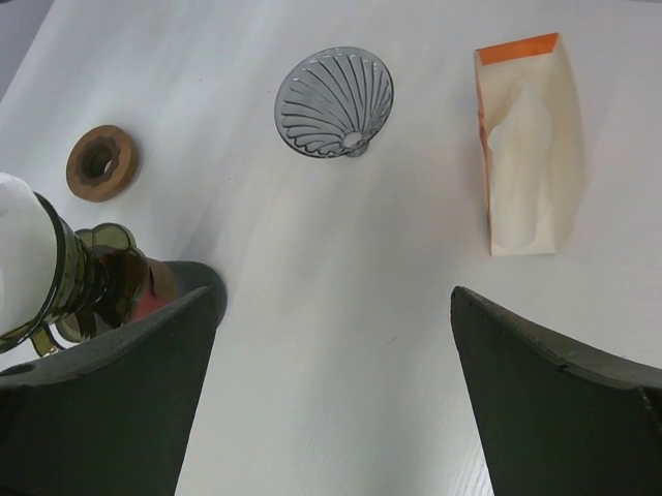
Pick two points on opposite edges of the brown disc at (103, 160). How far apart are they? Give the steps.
True span ≈ 9.6 cm
Edges: (85, 198), (119, 129)
Span in the image = √((119 - 85)² + (198 - 129)²) = 77 px
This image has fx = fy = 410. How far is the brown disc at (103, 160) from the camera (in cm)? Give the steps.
Distance from the camera = focal length · true span / span in the image = 410 · 9.6 / 77 = 51.1 cm
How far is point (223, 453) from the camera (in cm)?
39.6
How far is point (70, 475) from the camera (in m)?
0.071
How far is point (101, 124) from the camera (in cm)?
54.3
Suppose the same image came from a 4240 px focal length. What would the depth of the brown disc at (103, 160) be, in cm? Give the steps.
Distance from the camera = focal length · true span / span in the image = 4240 · 9.6 / 77 = 528.6 cm
